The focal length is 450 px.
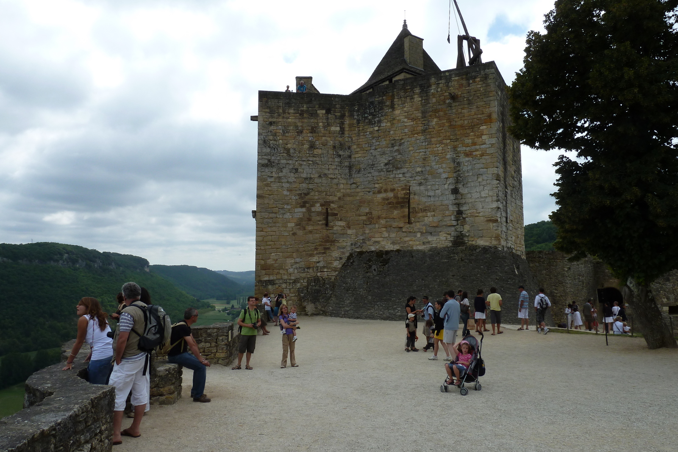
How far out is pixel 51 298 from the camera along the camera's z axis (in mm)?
44344

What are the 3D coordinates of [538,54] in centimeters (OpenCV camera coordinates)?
(415, -356, 930)

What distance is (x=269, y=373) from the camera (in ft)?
24.2

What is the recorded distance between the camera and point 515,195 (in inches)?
643

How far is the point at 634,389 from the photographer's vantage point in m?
5.86

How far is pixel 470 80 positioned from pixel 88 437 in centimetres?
1493

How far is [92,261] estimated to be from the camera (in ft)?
194

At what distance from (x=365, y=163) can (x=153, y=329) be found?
43.8 ft

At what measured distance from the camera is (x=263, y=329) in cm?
1233

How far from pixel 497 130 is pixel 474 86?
1742 millimetres

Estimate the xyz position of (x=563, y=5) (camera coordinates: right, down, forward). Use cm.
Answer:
(449, -441, 895)

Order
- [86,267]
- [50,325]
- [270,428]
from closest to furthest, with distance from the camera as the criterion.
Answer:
[270,428] → [50,325] → [86,267]

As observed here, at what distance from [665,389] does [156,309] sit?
636 cm

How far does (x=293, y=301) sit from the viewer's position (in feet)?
52.5

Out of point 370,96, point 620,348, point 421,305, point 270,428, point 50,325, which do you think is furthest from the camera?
point 50,325

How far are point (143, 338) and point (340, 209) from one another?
1292 cm

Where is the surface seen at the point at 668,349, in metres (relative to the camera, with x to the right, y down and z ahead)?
(6.46, 2.41, 8.77)

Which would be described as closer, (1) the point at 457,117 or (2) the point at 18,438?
(2) the point at 18,438

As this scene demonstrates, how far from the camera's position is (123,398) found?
13.0ft

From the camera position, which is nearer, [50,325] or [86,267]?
[50,325]

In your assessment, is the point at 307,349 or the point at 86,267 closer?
the point at 307,349

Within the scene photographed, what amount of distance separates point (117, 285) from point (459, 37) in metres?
53.1

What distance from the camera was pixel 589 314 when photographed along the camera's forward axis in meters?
16.0
